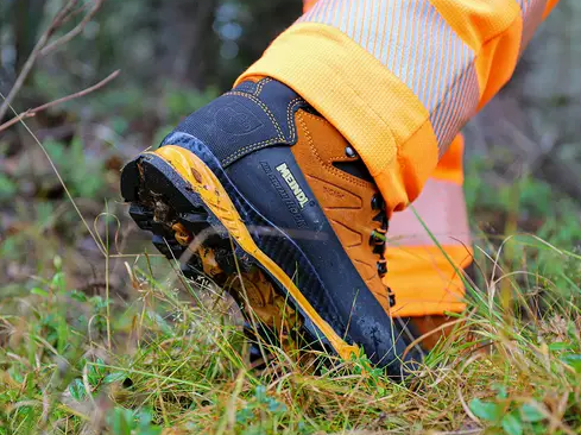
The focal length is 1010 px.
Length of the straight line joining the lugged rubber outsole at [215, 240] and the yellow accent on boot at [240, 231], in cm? 2.4 cm
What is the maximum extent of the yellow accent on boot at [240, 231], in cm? 23.4 cm
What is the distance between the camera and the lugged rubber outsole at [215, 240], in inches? 32.9 in
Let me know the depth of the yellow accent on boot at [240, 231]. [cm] 84.6 cm
